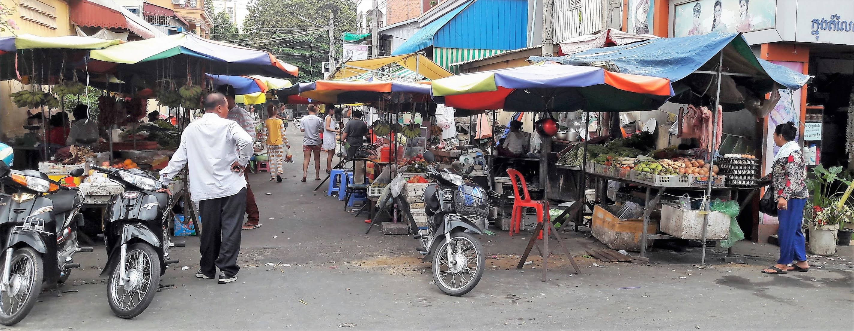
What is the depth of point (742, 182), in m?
7.10
